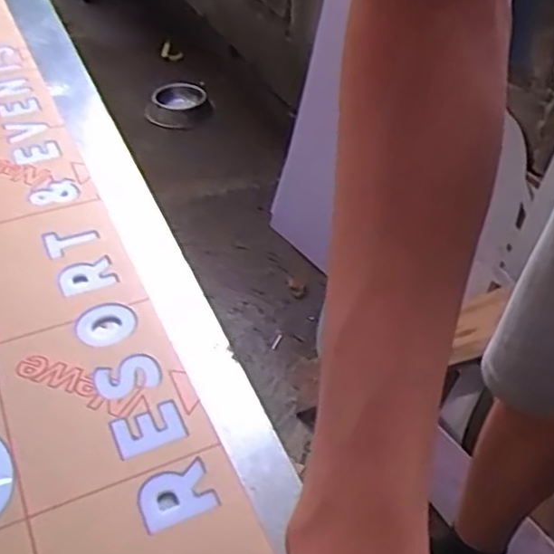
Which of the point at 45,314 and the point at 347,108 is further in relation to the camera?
the point at 45,314

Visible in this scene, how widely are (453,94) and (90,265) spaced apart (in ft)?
0.707

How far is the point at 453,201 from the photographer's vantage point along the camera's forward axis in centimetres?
26.3

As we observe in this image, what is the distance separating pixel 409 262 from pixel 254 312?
118.7 centimetres

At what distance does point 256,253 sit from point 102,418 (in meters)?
1.297

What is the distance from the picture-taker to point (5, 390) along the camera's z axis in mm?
318

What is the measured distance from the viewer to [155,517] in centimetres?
27.5

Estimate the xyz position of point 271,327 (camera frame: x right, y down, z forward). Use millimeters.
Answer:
(-12, 102, 1412)

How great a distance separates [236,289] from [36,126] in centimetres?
100.6

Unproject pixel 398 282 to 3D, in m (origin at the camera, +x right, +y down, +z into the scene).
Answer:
(0.044, 0.002, 0.246)

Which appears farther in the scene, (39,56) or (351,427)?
(39,56)

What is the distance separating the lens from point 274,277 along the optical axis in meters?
1.536

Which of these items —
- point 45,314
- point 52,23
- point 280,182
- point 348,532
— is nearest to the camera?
point 348,532

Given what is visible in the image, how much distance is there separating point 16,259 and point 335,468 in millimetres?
239

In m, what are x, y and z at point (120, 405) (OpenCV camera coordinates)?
(-0.070, 0.057, 0.313)

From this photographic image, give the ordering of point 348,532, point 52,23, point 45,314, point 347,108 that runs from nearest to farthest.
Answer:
point 348,532, point 347,108, point 45,314, point 52,23

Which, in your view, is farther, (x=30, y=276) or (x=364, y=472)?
(x=30, y=276)

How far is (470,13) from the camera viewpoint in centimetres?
27.6

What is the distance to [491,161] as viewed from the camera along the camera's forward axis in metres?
0.280

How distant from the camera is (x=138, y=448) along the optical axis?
11.72 inches

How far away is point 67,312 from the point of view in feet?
1.153

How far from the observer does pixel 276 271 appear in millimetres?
1557

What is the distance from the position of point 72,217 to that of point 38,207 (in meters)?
0.023
